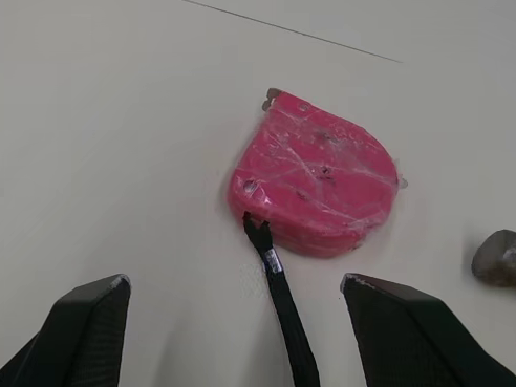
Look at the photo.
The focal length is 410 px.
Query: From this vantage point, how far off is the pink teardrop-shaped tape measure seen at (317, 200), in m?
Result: Approximately 0.145 m
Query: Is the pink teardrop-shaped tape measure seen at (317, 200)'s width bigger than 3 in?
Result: No
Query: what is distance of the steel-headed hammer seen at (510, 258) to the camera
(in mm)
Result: Approximately 146 mm
